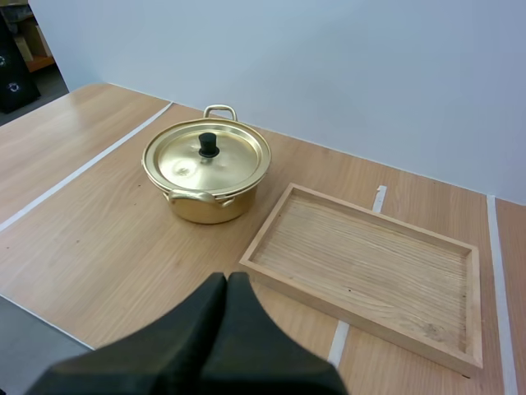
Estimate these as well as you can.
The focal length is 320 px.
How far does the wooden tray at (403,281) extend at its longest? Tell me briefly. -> close to 26.0 centimetres
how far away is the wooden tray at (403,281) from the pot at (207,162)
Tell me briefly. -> About 28.2 centimetres apart.
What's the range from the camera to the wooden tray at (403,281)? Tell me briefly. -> 37.8 centimetres or so.
